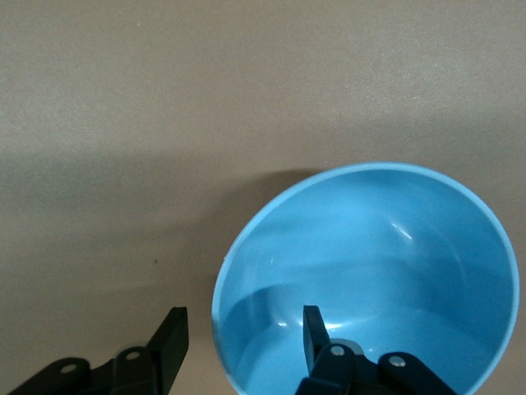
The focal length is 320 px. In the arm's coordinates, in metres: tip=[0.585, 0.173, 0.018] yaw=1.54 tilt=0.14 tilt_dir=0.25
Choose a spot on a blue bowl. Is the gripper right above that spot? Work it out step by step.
Blue bowl: pixel (370, 272)
Spot straight below the gripper: (245, 321)
Gap right in the image: about 0.072 m
Gap up in the image: about 0.015 m
Image right, in the arm's axes = (cos(yaw), sin(yaw)) = (cos(1.54), sin(1.54)) = (0.031, 1.000)
Image up, in the arm's axes = (-sin(yaw), cos(yaw)) = (-1.000, 0.031)
Move = gap right * image right + gap up * image up = 0.072 * (0.031, 1.000) + 0.015 * (-1.000, 0.031) = (-0.013, 0.072) m
Target = tip + move = (0.585, 0.173) + (-0.013, 0.072) = (0.572, 0.245) m
Distance to move = sqrt((-0.013)^2 + 0.072^2) = 0.073 m
Lined up (within 0.02 m)? 0.073 >= 0.02, so no
